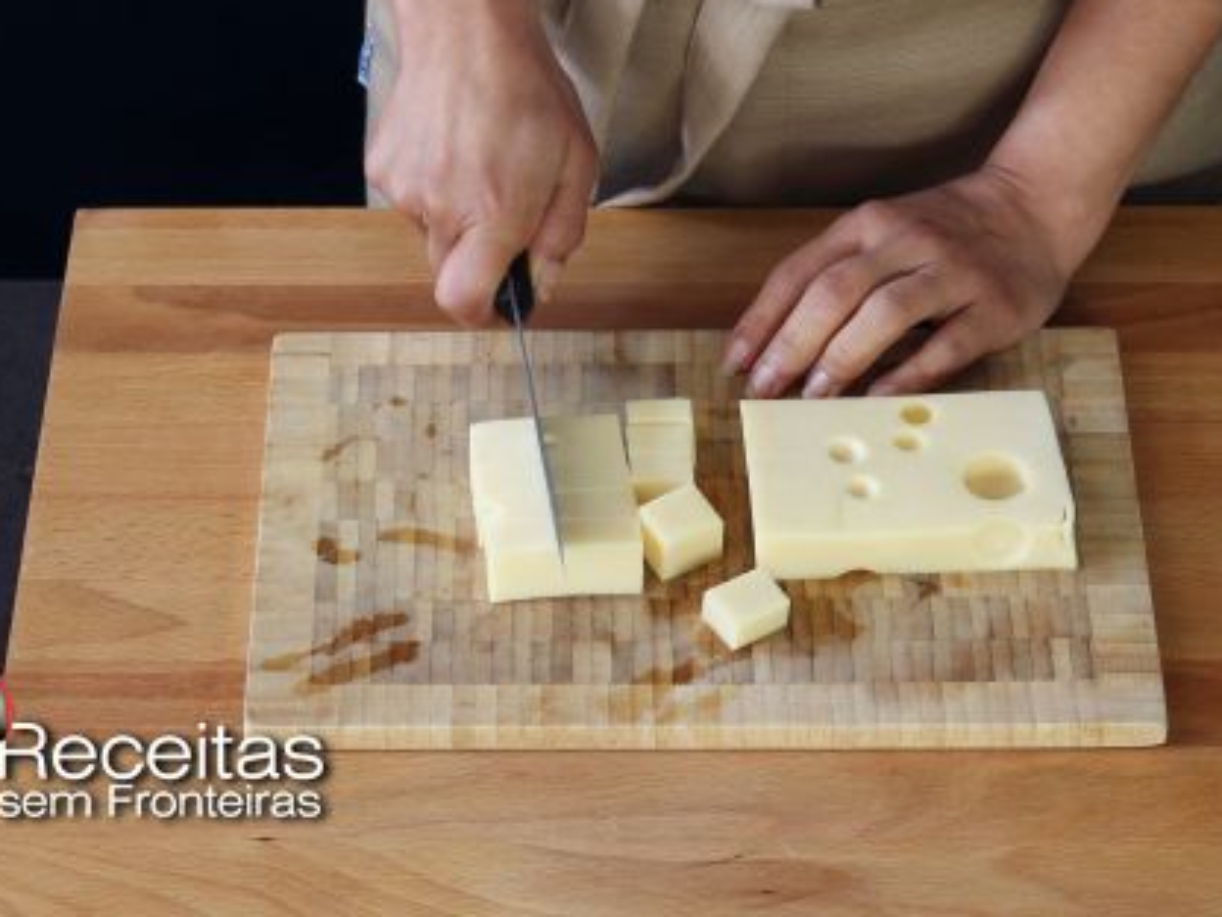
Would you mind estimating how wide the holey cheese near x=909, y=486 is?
0.07 m
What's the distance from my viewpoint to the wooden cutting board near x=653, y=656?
1.46 m
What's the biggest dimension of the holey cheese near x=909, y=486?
0.13 m
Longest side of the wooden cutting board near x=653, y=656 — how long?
0.36 m
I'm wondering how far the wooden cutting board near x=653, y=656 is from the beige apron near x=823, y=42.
0.34 m
